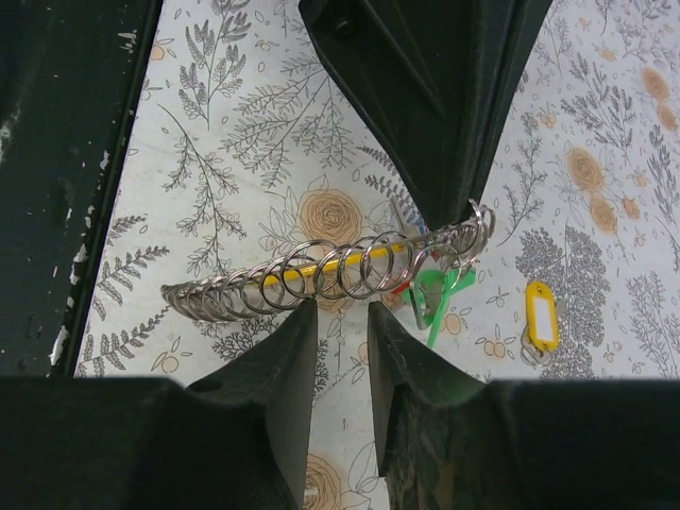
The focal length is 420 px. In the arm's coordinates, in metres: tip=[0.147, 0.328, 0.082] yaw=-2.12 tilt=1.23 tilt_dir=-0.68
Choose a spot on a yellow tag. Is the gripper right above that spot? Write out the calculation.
Yellow tag: pixel (542, 313)
Where the gripper would land: (291, 340)
Error right in the image ≈ 0.170 m
Error up in the image ≈ 0.027 m
Image right, in the arm's axes = (cos(yaw), sin(yaw)) = (cos(-2.12), sin(-2.12)) = (-0.522, -0.853)
Image up, in the arm's axes = (-sin(yaw), cos(yaw)) = (0.853, -0.522)
Move = error right · image right + error up · image up = 0.170 · (-0.522, -0.853) + 0.027 · (0.853, -0.522) = (-0.066, -0.159) m
Target = tip + move = (0.147, 0.328) + (-0.066, -0.159) = (0.081, 0.169) m
Length of the move = √((-0.066)² + (-0.159)²) = 0.172 m
Lined up (within 0.02 m)? 0.172 ≥ 0.02, so no
